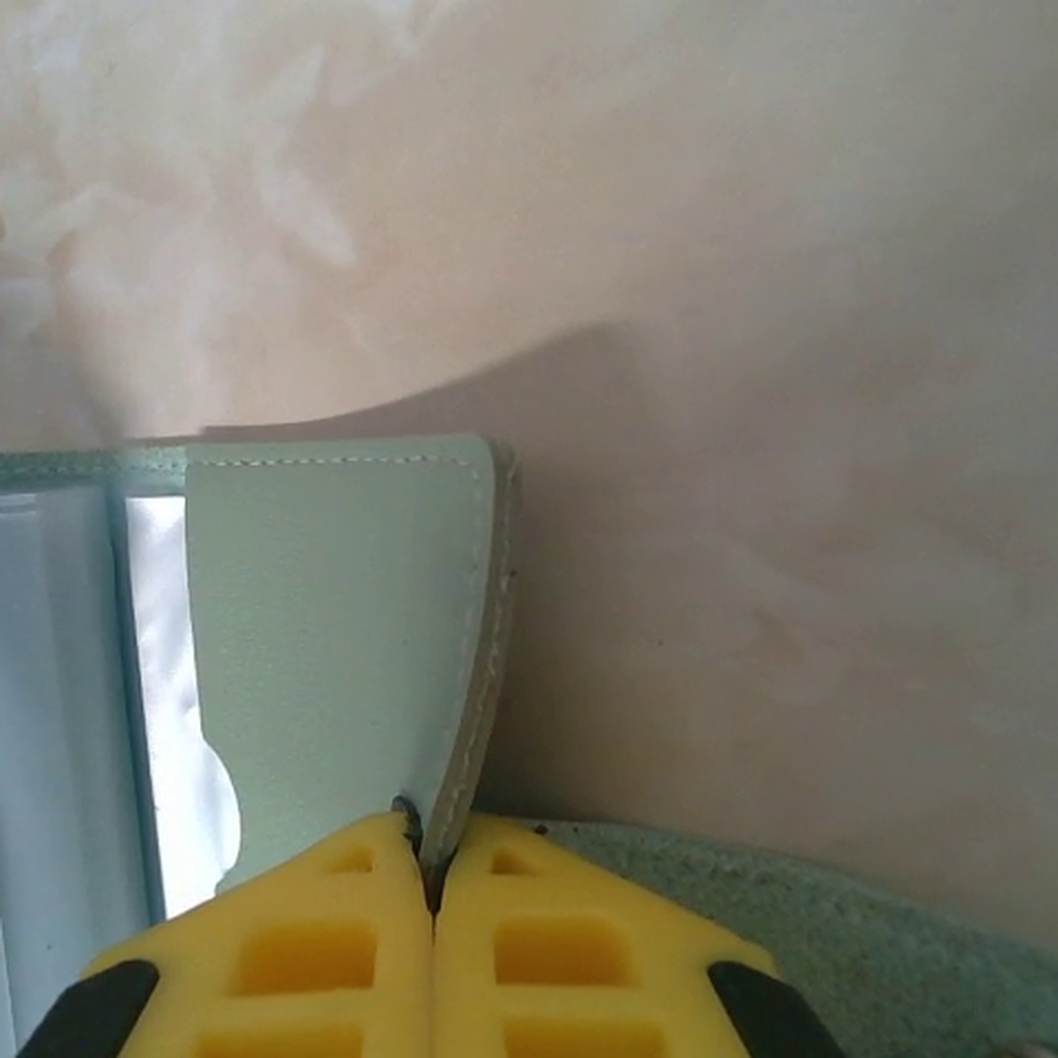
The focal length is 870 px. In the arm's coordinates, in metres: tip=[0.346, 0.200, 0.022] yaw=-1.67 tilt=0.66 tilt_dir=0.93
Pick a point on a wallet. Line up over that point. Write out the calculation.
Wallet: pixel (47, 695)
Spot straight below the gripper: (491, 824)
Gap right in the picture ≈ -0.067 m
Gap up in the picture ≈ 0.008 m
Picture right, in the arm's axes = (cos(yaw), sin(yaw)) = (cos(-1.67), sin(-1.67)) = (-0.099, -0.995)
Picture up, in the arm's axes = (-sin(yaw), cos(yaw)) = (0.995, -0.099)
Move = gap right × picture right + gap up × picture up = -0.067 × (-0.099, -0.995) + 0.008 × (0.995, -0.099) = (0.015, 0.066) m
Target = tip + move = (0.346, 0.200) + (0.015, 0.066) = (0.361, 0.266) m
Distance to move = √(0.015² + 0.066²) = 0.068 m
Lined up before the move (within 0.02 m)? 0.068 ≥ 0.02, so no
